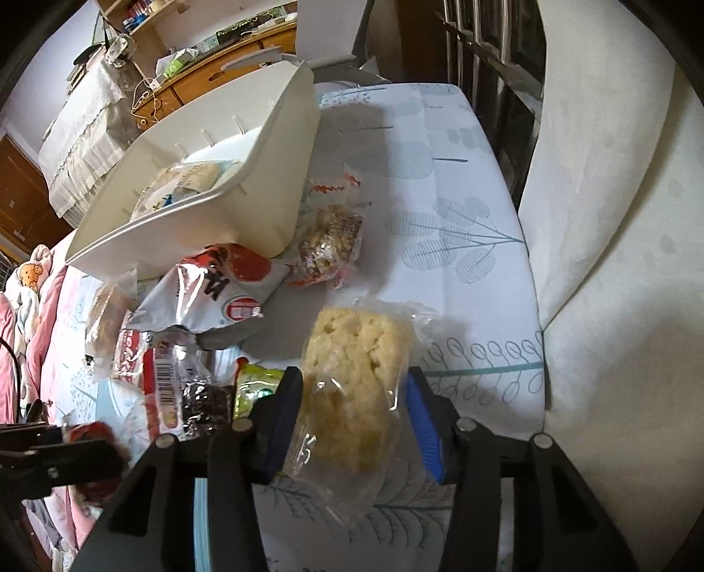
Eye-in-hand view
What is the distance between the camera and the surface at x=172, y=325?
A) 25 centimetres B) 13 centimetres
B
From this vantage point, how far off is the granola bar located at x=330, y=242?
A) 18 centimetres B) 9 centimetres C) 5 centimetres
A
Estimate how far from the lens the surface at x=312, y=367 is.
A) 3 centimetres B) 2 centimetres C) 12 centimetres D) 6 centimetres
C
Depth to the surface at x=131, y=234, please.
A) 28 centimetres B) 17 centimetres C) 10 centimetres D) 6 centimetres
B
